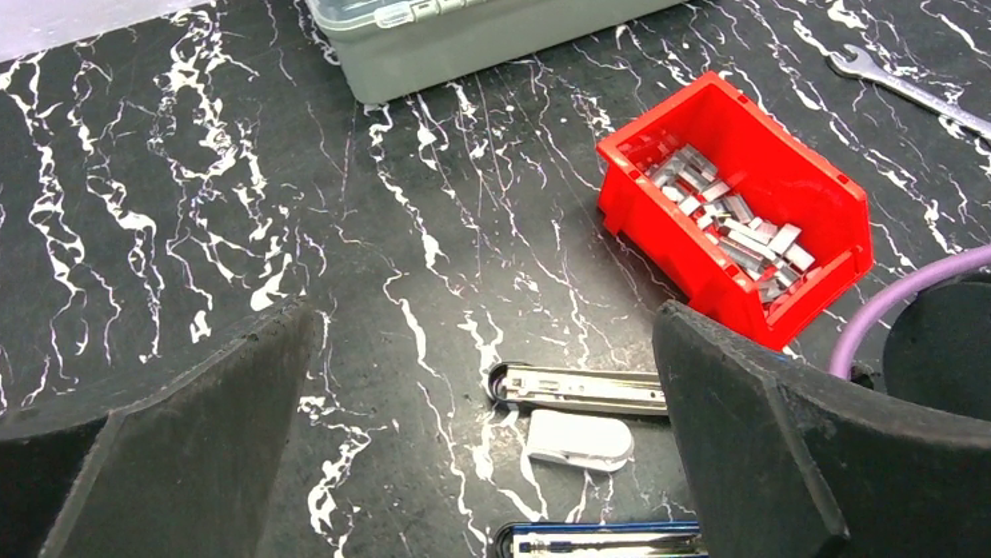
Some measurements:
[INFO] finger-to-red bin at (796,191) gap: 36.0cm
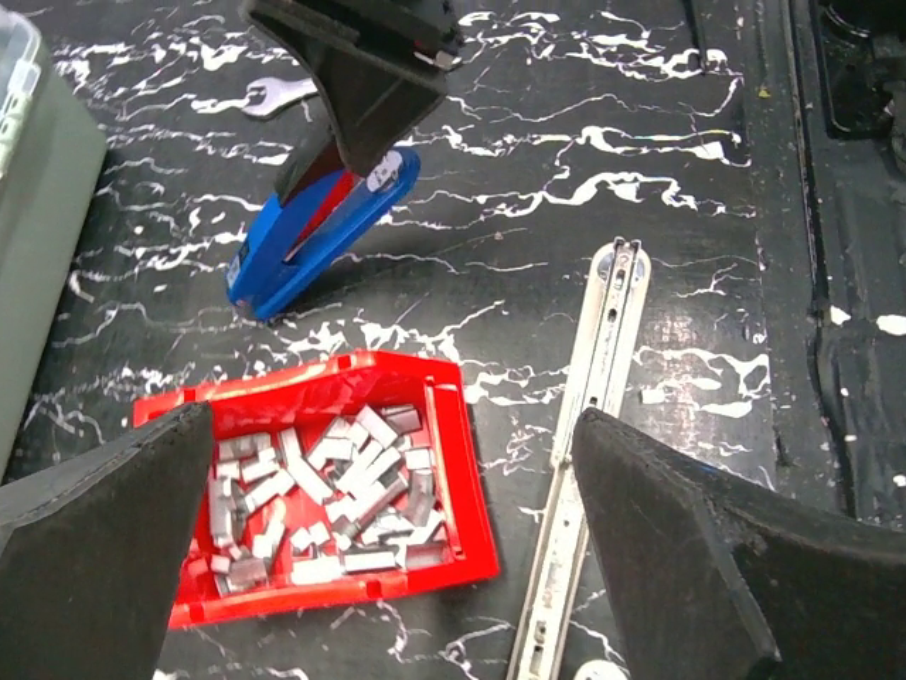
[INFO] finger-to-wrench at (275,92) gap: 42.5cm
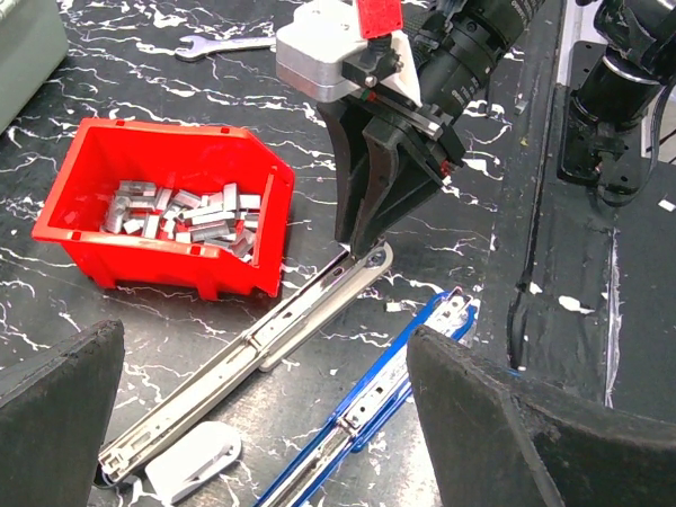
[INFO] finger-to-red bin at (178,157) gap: 30.6cm
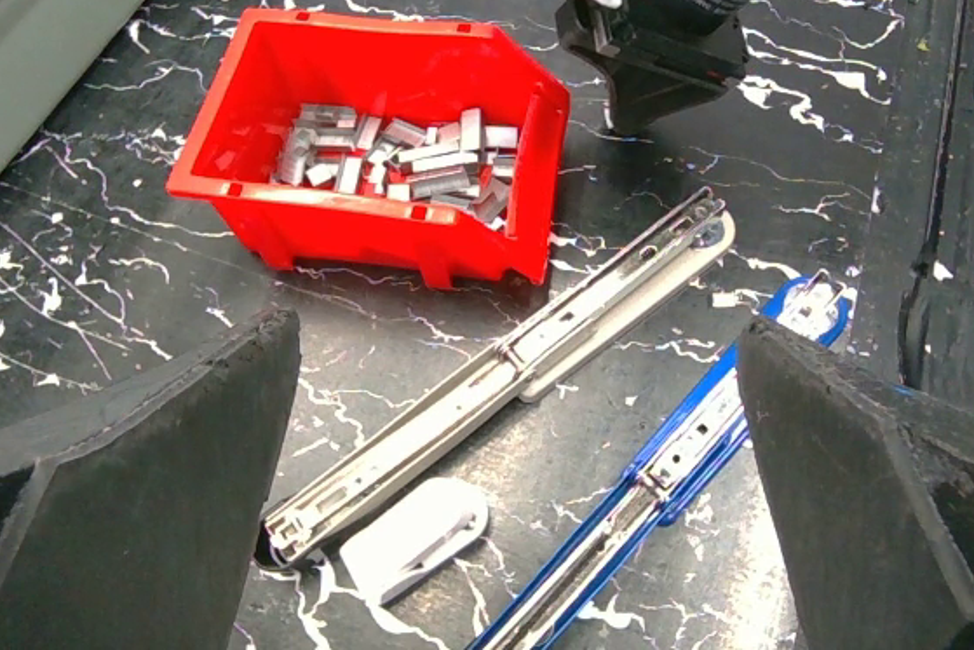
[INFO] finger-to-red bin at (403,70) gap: 30.5cm
